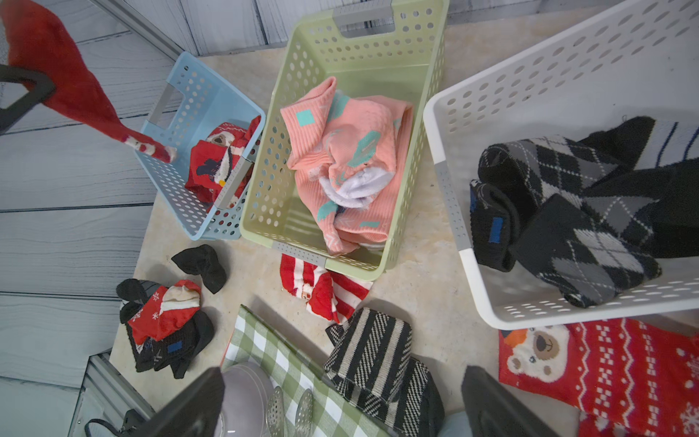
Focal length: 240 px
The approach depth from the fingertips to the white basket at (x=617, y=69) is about 225 mm.
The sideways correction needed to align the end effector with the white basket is 268 mm right.
